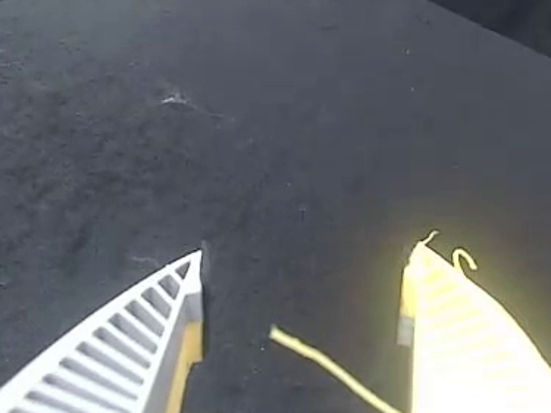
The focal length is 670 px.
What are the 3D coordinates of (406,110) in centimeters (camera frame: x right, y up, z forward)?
(7.7, 5.6, 39.2)

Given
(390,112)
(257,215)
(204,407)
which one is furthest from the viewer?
(390,112)

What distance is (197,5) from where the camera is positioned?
40.8 centimetres

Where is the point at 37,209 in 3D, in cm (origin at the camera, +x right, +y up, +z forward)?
(-10.1, -0.1, 28.5)

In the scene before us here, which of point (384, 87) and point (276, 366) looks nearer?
point (276, 366)

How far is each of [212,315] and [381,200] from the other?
113 mm

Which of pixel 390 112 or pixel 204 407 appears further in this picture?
pixel 390 112

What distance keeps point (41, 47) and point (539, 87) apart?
31.5cm

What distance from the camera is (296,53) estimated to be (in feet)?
1.315

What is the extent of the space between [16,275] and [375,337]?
147mm

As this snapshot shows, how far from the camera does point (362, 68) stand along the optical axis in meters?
0.408

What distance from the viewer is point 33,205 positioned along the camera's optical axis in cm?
28.6

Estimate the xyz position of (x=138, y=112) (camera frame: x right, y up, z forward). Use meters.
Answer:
(-0.069, 0.048, 0.336)

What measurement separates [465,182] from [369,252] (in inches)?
3.28

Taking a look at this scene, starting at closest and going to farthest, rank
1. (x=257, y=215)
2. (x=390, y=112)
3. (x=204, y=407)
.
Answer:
(x=204, y=407) < (x=257, y=215) < (x=390, y=112)

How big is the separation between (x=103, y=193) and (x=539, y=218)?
22.7cm

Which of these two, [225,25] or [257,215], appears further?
[225,25]

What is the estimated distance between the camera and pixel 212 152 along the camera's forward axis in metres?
0.331

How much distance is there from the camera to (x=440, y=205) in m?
0.348

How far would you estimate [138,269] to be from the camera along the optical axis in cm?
27.9

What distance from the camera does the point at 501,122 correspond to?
407 mm

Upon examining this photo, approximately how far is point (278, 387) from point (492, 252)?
0.137 metres

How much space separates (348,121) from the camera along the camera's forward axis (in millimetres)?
373
